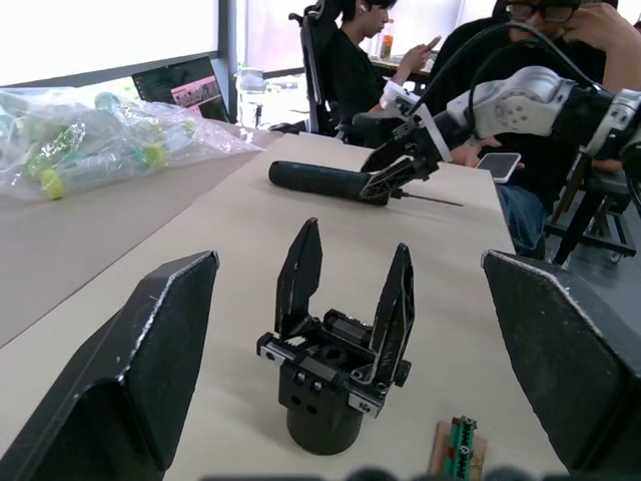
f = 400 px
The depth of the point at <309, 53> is 1188 millimetres.
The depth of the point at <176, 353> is 74 millimetres.
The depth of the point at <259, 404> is 260 millimetres.
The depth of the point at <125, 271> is 373 millimetres.
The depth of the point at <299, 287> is 214 millimetres.
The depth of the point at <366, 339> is 232 millimetres.
